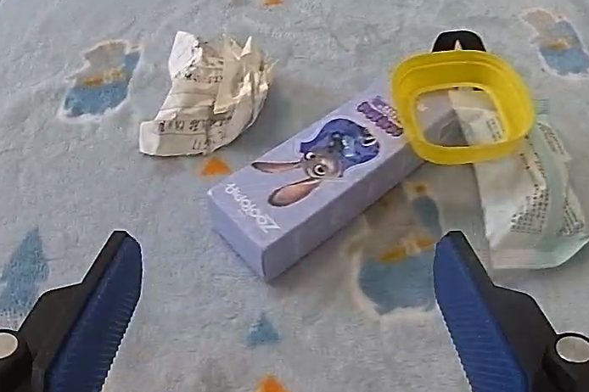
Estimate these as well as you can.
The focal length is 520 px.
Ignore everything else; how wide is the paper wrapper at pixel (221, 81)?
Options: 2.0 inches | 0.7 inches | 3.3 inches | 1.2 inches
2.0 inches
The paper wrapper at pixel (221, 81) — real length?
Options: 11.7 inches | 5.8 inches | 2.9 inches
2.9 inches
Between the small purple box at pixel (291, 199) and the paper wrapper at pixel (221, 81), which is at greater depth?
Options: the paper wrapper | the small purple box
the paper wrapper
